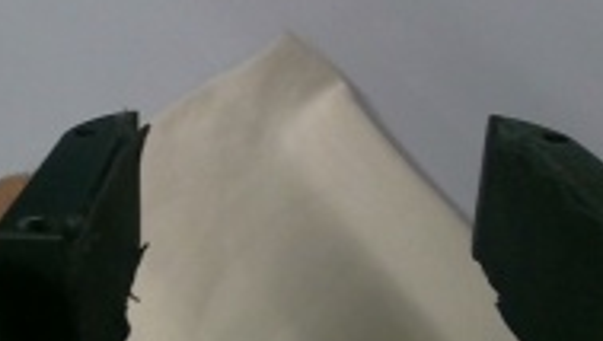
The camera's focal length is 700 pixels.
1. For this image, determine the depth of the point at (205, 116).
around 17.7 cm
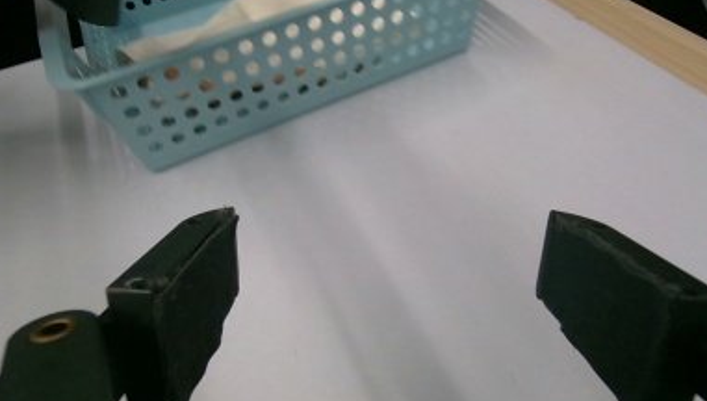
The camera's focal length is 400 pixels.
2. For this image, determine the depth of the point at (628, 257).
around 7.1 cm
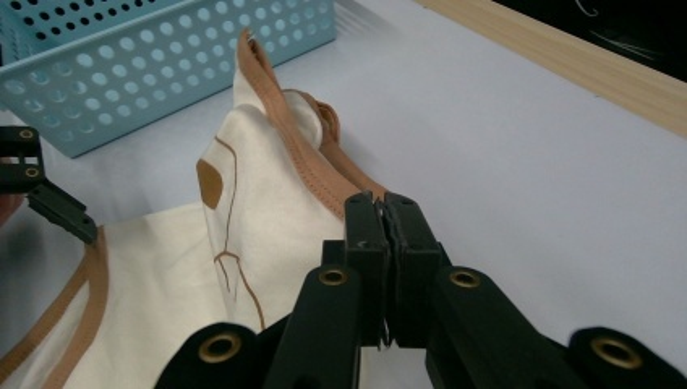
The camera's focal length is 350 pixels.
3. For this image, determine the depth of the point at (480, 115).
around 27.3 cm
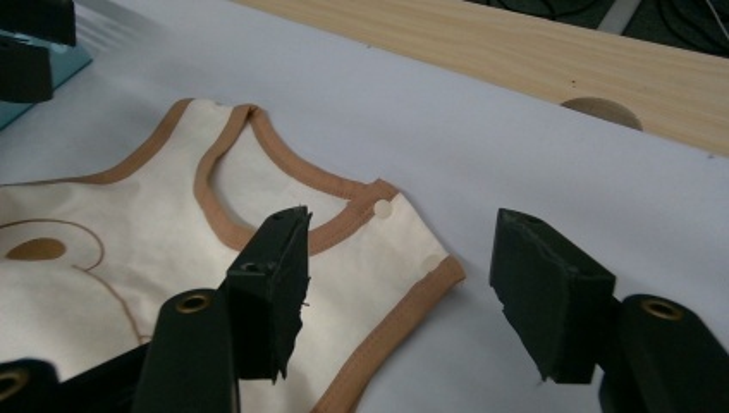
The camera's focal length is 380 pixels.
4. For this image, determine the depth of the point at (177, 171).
around 22.9 cm
